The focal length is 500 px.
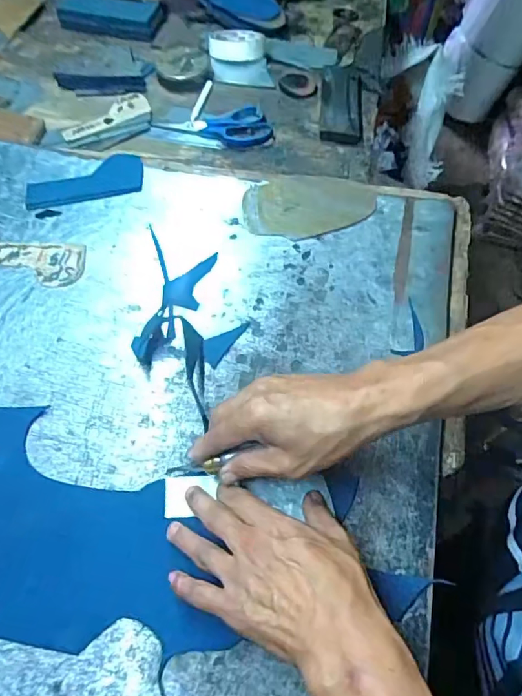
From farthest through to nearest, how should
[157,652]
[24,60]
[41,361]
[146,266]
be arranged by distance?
[24,60] → [146,266] → [41,361] → [157,652]

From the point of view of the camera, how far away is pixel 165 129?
670 mm

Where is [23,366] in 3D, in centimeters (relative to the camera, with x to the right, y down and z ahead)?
(-22.1, 1.7, 46.8)

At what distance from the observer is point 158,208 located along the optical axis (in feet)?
1.869

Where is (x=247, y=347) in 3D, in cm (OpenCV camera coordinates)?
(-1.3, -0.1, 48.0)

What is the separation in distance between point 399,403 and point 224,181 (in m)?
0.378

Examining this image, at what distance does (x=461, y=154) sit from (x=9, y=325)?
2059 mm

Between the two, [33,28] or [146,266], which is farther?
[33,28]

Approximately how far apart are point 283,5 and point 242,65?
197mm

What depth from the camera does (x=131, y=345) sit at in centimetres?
48.1

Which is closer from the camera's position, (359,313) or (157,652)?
(157,652)

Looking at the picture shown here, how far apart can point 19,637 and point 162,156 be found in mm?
536

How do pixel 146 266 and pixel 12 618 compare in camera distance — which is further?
pixel 146 266

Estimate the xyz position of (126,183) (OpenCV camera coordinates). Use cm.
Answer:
(-15.7, -19.1, 58.4)

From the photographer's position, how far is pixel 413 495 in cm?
40.7

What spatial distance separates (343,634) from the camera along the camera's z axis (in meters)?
0.271

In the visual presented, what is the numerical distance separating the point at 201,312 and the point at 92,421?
0.146 m

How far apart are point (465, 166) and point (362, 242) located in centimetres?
184.0

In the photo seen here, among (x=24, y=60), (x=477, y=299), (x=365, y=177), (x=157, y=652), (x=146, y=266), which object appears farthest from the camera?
(x=477, y=299)

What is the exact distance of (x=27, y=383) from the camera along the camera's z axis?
1.506 feet

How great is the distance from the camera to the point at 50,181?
1.932 feet

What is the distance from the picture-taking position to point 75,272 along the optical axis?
525mm

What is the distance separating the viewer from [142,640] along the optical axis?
1.181 ft
